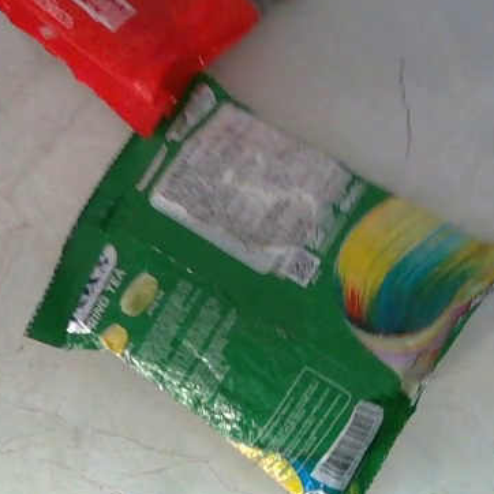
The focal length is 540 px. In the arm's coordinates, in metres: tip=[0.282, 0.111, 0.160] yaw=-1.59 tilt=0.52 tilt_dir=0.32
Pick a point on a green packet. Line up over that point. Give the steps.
Green packet: pixel (283, 295)
Going straight down, the gripper lands at: (287, 355)
Error right in the image ≈ -0.001 m
Error up in the image ≈ 0.023 m
Image right, in the arm's axes = (cos(yaw), sin(yaw)) = (cos(-1.59), sin(-1.59)) = (-0.019, -1.000)
Image up, in the arm's axes = (-sin(yaw), cos(yaw)) = (1.000, -0.019)
Move = error right * image right + error up * image up = -0.001 * (-0.019, -1.000) + 0.023 * (1.000, -0.019) = (0.023, 0.001) m
Target = tip + move = (0.282, 0.111) + (0.023, 0.001) = (0.305, 0.112) m
Distance to move = sqrt(0.023^2 + 0.001^2) = 0.023 m
Lined up before the move (within 0.02 m)? 0.023 >= 0.02, so no
